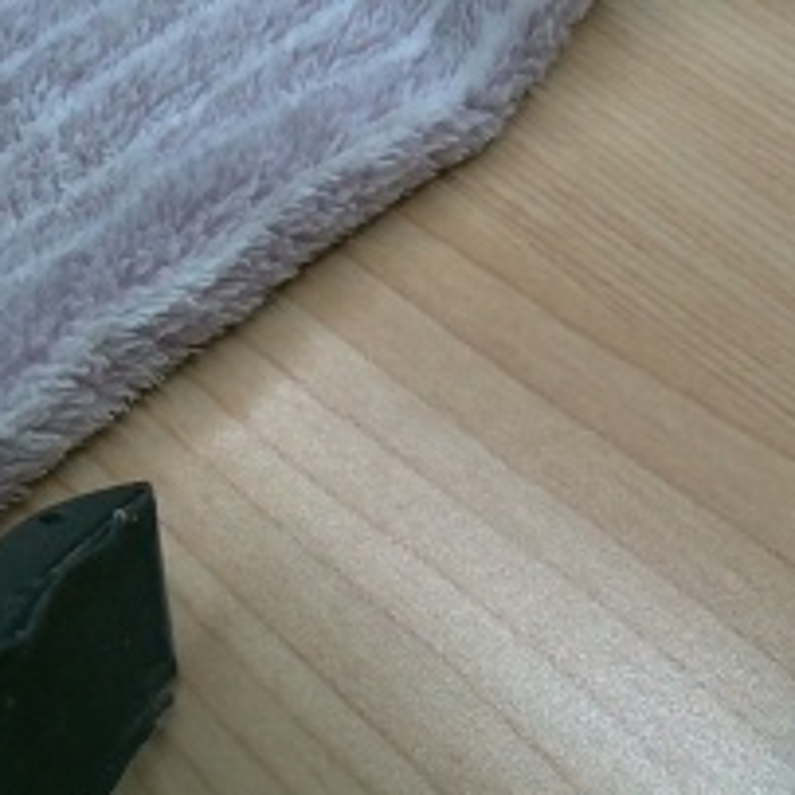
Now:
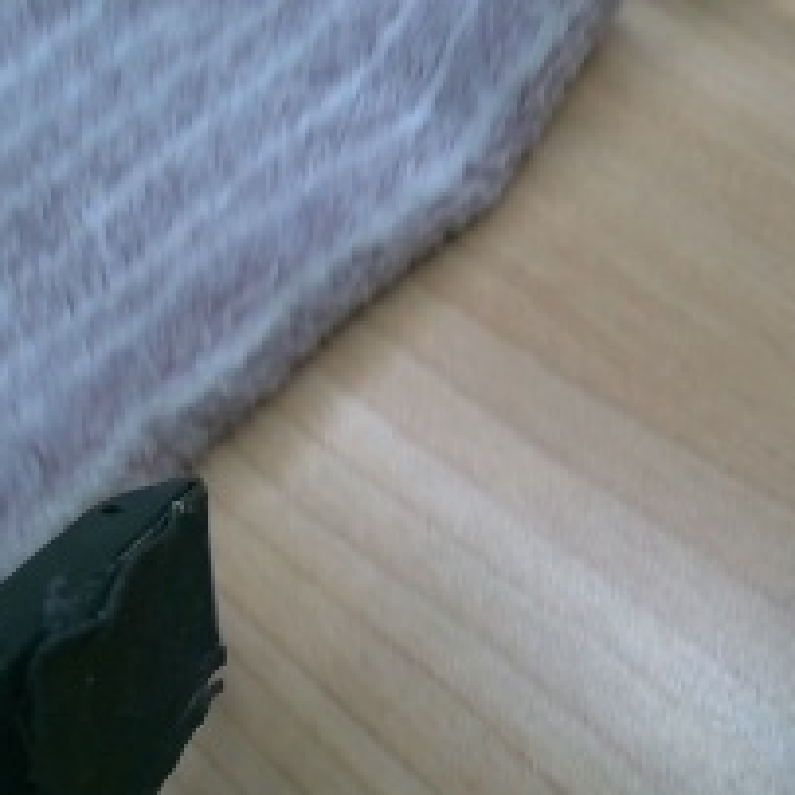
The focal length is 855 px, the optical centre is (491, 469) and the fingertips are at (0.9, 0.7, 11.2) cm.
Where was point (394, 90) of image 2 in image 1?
[390, 14]
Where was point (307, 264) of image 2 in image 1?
[291, 180]
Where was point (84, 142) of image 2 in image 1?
[40, 40]
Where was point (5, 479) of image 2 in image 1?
out of view
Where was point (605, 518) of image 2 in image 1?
[608, 471]
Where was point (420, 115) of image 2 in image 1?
[418, 40]
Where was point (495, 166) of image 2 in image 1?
[497, 98]
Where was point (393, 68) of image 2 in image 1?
out of view
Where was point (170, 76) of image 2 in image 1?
out of view
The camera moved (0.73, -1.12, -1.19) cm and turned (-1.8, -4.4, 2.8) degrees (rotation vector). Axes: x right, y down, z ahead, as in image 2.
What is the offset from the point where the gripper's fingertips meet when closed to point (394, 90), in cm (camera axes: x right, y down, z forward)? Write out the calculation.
Same point in image 1: (390, 14)
Lens distortion: small
With the camera's turn undone = (390, 14) rotated by (1.8, 4.4, -2.8) degrees = (432, -14)
Shift in y = -14 − 90 = -104 px
Pixels from centre = -14 − 469 = -483 px
Depth = (focal length × move down − pixels from centre × move ahead) / shift = (855 × (-1.12) − (-483) × (-1.19)) / (-104) = (-957.6 − 574.77) / (-104) = -1532.37 / (-104) = 14.7 cm
Right of the camera = (x − centre x) × depth / focal length = (394 − 491) × 14.7 / 855 = -1.7 cm
Down from the camera = (y − centre y) × depth / focal length = (90 − 469) × 14.7 / 855 = -6.5 cm
Offset = (right, down, depth) − fingertips = (-1.7, -6.5, 14.7) − (0.9, 0.7, 11.2) = (-2.6, -7.2, 3.5) cm
Between the fingers? no
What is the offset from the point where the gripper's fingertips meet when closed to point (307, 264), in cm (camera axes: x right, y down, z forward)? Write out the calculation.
Same point in image 1: (291, 180)
Lens distortion: small
With the camera's turn undone = (291, 180) rotated by (1.8, 4.4, -2.8) degrees = (343, 163)
Shift in y = 163 − 264 = -101 px
Pixels from centre = 163 − 469 = -306 px
Depth = (focal length × move down − pixels from centre × move ahead) / shift = (855 × (-1.12) − (-306) × (-1.19)) / (-101) = (-957.6 − 364.14) / (-101) = -1321.74 / (-101) = 13.1 cm
Right of the camera = (x − centre x) × depth / focal length = (307 − 491) × 13.1 / 855 = -2.8 cm
Down from the camera = (y − centre y) × depth / focal length = (264 − 469) × 13.1 / 855 = -3.1 cm
Offset = (right, down, depth) − fingertips = (-2.8, -3.1, 13.1) − (0.9, 0.7, 11.2) = (-3.7, -3.8, 1.9) cm
Between the fingers? no
